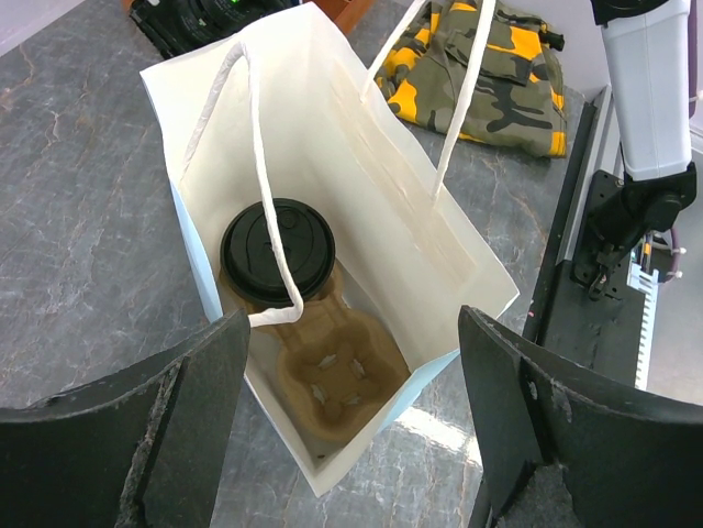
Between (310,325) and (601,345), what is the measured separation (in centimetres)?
34.4

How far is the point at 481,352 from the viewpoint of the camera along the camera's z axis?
0.404 feet

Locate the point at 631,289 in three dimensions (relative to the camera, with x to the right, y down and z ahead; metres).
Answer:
(0.345, 0.031, 0.539)

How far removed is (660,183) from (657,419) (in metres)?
0.493

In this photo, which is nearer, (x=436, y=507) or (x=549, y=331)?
(x=436, y=507)

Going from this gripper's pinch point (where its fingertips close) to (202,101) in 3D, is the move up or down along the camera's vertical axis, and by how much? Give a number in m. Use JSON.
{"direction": "up", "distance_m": 0.107}

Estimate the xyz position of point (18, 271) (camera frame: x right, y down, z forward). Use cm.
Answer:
(-32.8, 0.6, 41.1)

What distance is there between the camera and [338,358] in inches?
16.26

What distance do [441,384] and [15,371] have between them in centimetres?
39.4

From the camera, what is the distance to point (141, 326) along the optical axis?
411 millimetres

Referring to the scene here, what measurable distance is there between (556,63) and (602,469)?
733 mm

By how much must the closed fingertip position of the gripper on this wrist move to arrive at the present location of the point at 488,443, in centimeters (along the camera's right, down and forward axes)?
(3.7, 3.0, -3.2)

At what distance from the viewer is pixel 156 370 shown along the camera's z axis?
0.092m

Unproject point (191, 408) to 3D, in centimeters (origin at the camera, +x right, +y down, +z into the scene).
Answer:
(-3.8, 3.3, 9.7)

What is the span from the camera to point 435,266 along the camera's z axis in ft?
0.804

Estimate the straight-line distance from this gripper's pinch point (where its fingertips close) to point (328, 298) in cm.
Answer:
26.2

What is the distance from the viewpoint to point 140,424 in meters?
0.075

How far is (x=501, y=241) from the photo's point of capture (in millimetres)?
540

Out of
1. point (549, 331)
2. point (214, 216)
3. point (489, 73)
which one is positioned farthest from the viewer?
point (489, 73)

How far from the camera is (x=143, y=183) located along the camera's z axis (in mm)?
479

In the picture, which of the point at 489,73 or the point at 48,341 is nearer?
the point at 48,341

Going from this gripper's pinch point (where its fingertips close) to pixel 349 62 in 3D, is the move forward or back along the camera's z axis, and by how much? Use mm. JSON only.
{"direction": "forward", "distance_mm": 95}

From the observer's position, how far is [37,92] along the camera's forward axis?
0.503 m

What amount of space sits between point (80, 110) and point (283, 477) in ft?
1.546

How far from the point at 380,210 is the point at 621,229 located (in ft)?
1.285

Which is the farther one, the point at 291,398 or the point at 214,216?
the point at 291,398

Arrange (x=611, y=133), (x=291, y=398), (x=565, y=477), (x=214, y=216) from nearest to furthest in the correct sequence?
(x=565, y=477)
(x=214, y=216)
(x=291, y=398)
(x=611, y=133)
